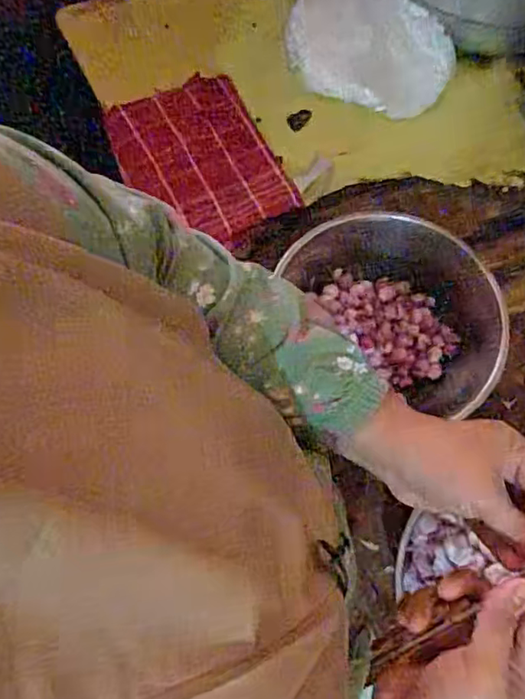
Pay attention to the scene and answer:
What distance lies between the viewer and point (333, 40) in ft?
2.402

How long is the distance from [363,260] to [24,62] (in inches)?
21.59

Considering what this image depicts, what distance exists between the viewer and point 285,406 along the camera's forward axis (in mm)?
374

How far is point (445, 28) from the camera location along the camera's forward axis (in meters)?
0.718

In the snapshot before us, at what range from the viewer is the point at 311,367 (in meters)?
0.374

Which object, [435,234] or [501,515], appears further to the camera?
[435,234]

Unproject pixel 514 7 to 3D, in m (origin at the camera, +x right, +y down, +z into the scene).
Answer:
(0.327, -0.443, 0.686)

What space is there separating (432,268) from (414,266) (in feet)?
0.067

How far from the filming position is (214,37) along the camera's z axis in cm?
75.1

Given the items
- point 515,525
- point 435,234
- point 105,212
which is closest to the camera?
point 105,212

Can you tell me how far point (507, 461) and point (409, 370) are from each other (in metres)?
0.250

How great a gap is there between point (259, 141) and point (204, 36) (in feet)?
0.565

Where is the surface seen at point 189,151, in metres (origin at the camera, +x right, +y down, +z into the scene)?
(-0.087, -0.258, 0.735)

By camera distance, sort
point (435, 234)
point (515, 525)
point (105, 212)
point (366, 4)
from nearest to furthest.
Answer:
point (105, 212)
point (515, 525)
point (435, 234)
point (366, 4)

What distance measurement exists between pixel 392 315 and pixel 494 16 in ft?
1.415

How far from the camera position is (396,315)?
624 mm

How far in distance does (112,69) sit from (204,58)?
0.130m

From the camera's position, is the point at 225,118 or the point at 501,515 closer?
the point at 501,515

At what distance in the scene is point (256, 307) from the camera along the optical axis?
382 millimetres

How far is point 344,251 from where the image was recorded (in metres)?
0.625

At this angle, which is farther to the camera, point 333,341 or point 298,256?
point 298,256

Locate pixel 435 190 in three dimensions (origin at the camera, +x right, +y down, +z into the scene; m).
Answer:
(0.224, -0.206, 0.703)

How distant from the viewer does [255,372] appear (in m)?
0.367
